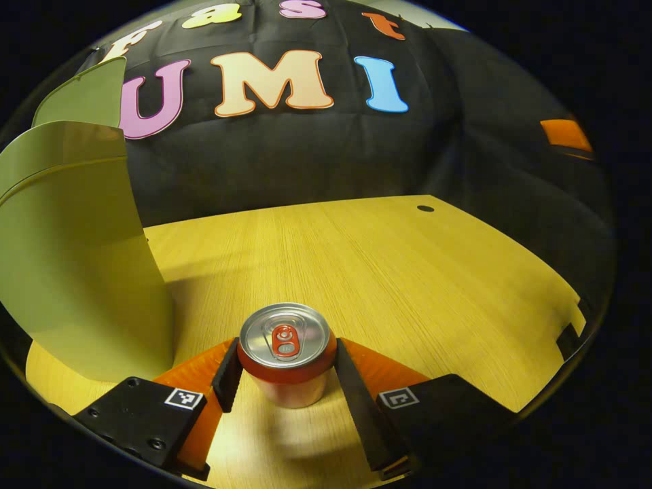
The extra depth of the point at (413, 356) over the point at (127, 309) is 81 millimetres.
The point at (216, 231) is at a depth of 492 millimetres.
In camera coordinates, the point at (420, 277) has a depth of 329 millimetres.
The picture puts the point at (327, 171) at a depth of 629 millimetres.
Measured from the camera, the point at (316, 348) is 108 millimetres away.
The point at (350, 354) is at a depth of 114 millimetres.
